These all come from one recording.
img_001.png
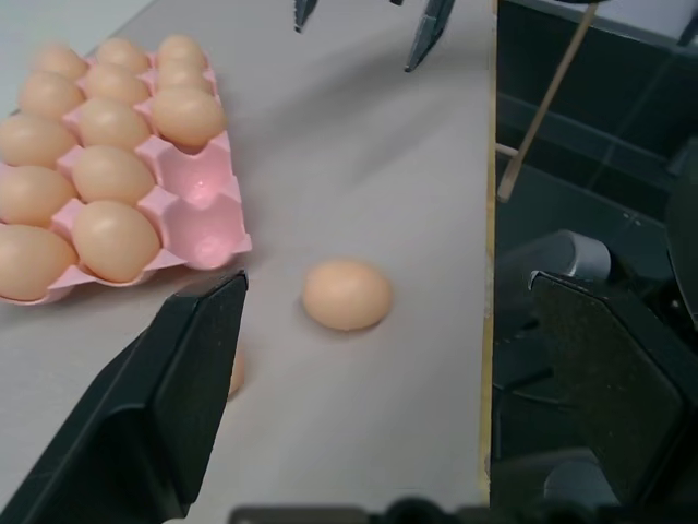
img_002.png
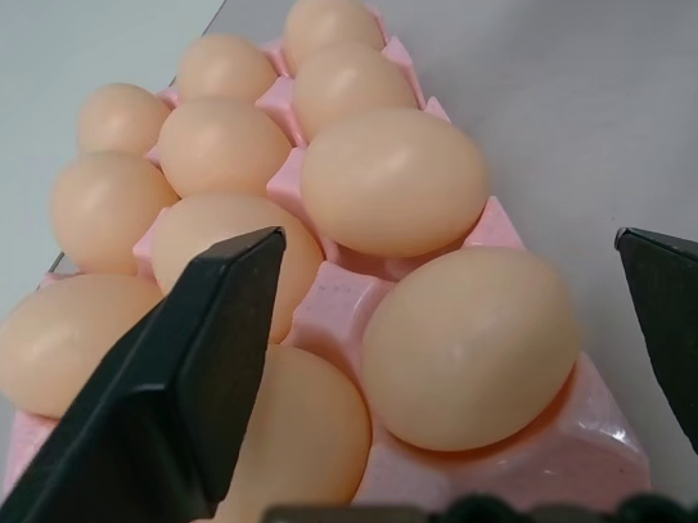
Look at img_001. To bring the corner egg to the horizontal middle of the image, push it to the right.
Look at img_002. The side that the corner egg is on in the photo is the right.
